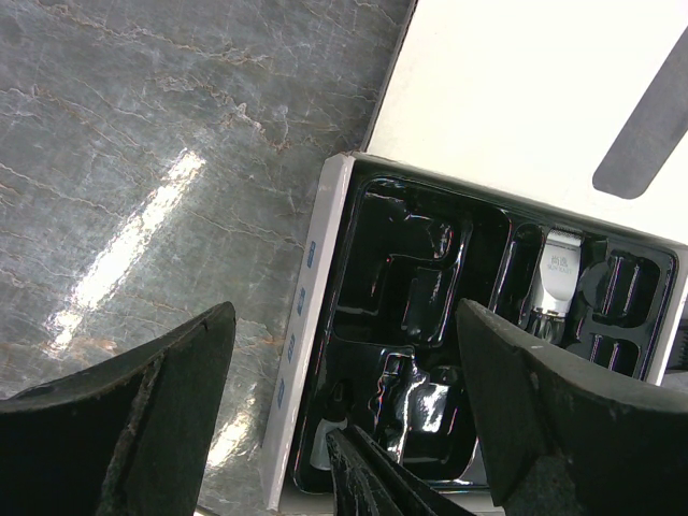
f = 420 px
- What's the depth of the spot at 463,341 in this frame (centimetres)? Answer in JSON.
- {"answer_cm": 13.9}
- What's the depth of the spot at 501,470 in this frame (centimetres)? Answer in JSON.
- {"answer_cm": 10.6}
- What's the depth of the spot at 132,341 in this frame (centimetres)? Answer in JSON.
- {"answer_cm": 25.9}
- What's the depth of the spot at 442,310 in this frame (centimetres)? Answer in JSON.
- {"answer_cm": 29.1}
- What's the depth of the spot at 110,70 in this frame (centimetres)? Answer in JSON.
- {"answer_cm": 23.3}
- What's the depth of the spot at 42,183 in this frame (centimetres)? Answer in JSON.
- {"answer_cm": 23.2}
